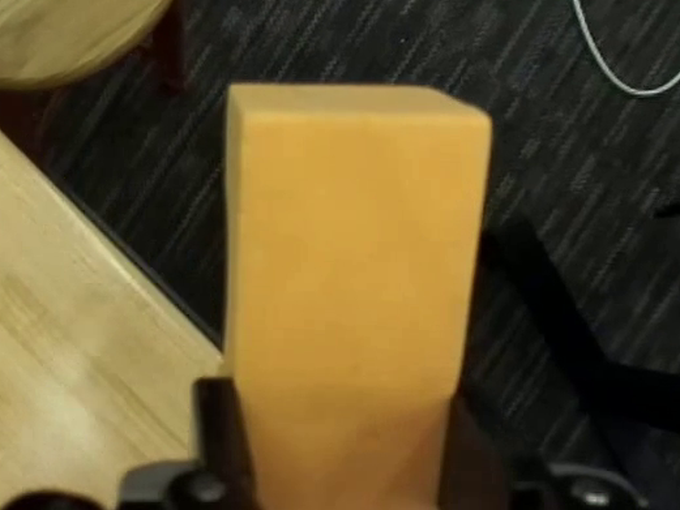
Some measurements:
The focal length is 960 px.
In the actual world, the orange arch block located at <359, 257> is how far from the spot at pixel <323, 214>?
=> 0.4 in
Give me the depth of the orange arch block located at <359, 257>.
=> 6.2 in
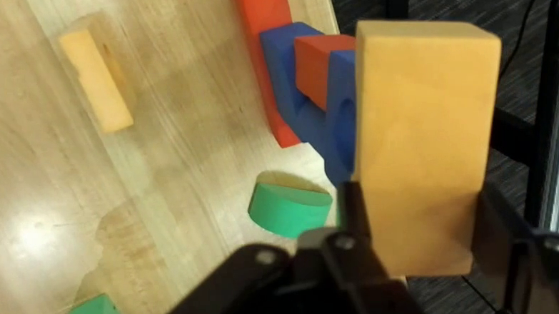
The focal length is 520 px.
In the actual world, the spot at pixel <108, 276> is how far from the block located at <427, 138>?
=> 17.5 in
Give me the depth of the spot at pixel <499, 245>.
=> 5.5 in
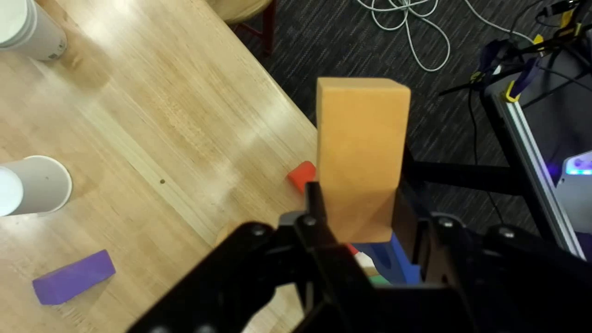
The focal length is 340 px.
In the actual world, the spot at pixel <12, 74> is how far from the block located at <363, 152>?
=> 21.1 in
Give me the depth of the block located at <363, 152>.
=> 6.2 in
